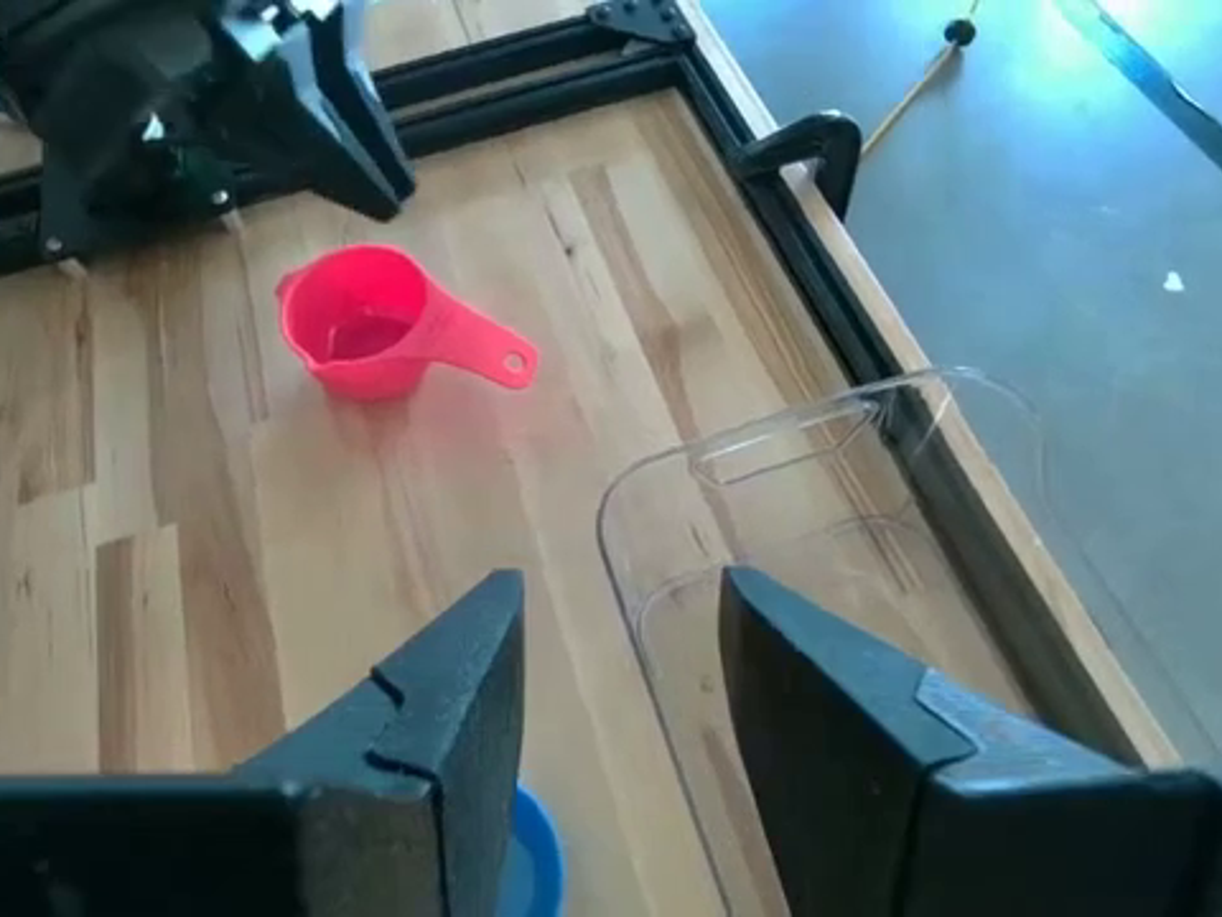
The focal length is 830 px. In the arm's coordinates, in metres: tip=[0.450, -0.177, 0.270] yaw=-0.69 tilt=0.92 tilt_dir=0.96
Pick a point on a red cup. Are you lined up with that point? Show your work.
Red cup: pixel (370, 317)
Where the gripper would land if it went straight down: (639, 854)
Offset right in the image ≈ -0.140 m
Offset up in the image ≈ 0.276 m
Image right, in the arm's axes = (cos(yaw), sin(yaw)) = (cos(-0.69), sin(-0.69)) = (0.771, -0.637)
Image up, in the arm's axes = (-sin(yaw), cos(yaw)) = (0.637, 0.771)
Move = offset right * image right + offset up * image up = -0.140 * (0.771, -0.637) + 0.276 * (0.637, 0.771) = (0.068, 0.302) m
Target = tip + move = (0.450, -0.177) + (0.068, 0.302) = (0.518, 0.125) m
Distance to move = sqrt(0.068^2 + 0.302^2) = 0.310 m
Lined up (within 0.02 m)? 0.310 >= 0.02, so no
